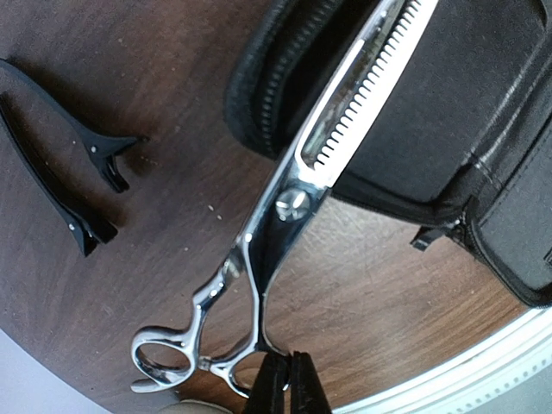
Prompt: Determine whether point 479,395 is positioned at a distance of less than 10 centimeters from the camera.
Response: nope

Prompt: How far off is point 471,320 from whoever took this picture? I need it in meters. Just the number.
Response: 0.154

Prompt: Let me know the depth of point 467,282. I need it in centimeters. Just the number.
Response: 13.9

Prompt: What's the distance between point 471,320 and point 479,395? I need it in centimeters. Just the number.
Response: 13.8

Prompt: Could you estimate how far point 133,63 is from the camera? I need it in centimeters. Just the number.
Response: 9.8

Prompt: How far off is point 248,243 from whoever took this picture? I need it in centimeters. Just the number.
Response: 7.0

